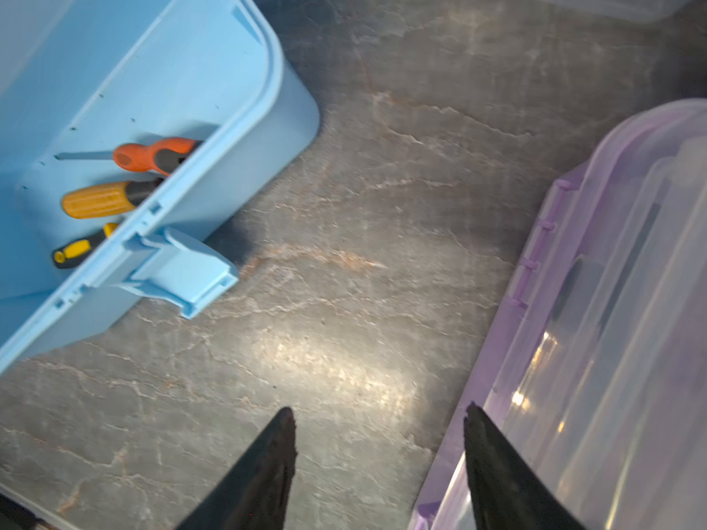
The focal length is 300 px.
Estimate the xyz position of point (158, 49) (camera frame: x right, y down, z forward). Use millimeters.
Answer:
(-141, -146, 225)

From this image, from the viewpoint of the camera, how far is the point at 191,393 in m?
0.244

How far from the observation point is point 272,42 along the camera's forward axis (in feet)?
0.423

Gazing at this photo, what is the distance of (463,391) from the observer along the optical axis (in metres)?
0.191

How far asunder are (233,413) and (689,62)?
35.5cm

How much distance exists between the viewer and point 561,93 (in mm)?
163

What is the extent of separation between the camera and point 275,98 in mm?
134

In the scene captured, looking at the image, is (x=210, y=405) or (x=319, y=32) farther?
(x=210, y=405)

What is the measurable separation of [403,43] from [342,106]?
0.170 feet

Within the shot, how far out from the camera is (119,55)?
0.233 metres

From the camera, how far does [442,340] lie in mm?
192

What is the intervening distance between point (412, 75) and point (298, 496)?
286mm

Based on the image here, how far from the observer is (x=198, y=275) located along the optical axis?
20.4cm

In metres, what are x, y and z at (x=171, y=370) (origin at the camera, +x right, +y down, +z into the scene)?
(-0.142, 0.077, 0.247)

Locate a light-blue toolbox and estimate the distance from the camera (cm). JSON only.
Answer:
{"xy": [89, 138], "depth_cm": 24.7}

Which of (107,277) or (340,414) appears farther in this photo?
(340,414)

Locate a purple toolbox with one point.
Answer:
[639,299]

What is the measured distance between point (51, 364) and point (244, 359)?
0.606 feet

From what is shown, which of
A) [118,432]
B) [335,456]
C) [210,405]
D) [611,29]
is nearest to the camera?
[611,29]
